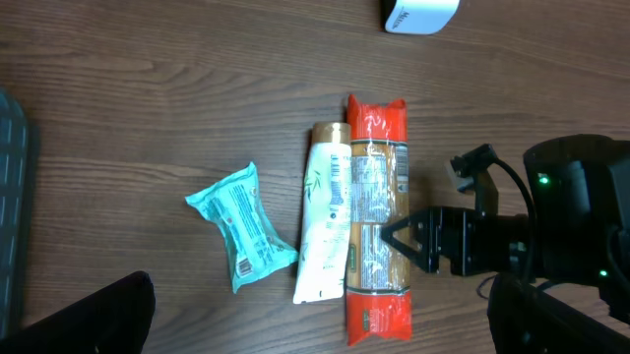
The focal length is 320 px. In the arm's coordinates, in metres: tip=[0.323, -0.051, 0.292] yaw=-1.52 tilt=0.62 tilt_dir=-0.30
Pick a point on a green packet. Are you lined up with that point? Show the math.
Green packet: pixel (228, 205)
Where the gripper would land, going straight down: (257, 235)
Gap right in the image ≈ -0.031 m
Gap up in the image ≈ 0.033 m
Image right, in the arm's axes = (cos(yaw), sin(yaw)) = (cos(-1.52), sin(-1.52)) = (0.051, -0.999)
Image up, in the arm's axes = (-sin(yaw), cos(yaw)) = (0.999, 0.051)
Move = gap right × image right + gap up × image up = -0.031 × (0.051, -0.999) + 0.033 × (0.999, 0.051) = (0.031, 0.033) m
Goal = tip + move = (0.323, -0.051) + (0.031, 0.033) = (0.354, -0.018) m
Distance to move = √(0.031² + 0.033²) = 0.045 m
Lined up (within 0.02 m)? 0.045 ≥ 0.02, so no
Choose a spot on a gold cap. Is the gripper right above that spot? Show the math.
Gold cap: pixel (331, 132)
Where the gripper would land, going straight down: (257, 235)
Gap right in the image ≈ 0.080 m
Gap up in the image ≈ 0.120 m
Image right, in the arm's axes = (cos(yaw), sin(yaw)) = (cos(-1.52), sin(-1.52)) = (0.051, -0.999)
Image up, in the arm's axes = (-sin(yaw), cos(yaw)) = (0.999, 0.051)
Move = gap right × image right + gap up × image up = 0.080 × (0.051, -0.999) + 0.120 × (0.999, 0.051) = (0.124, -0.074) m
Goal = tip + move = (0.323, -0.051) + (0.124, -0.074) = (0.447, -0.125) m
Distance to move = √(0.124² + (-0.074)²) = 0.144 m
Lined up (within 0.02 m)? 0.144 ≥ 0.02, so no
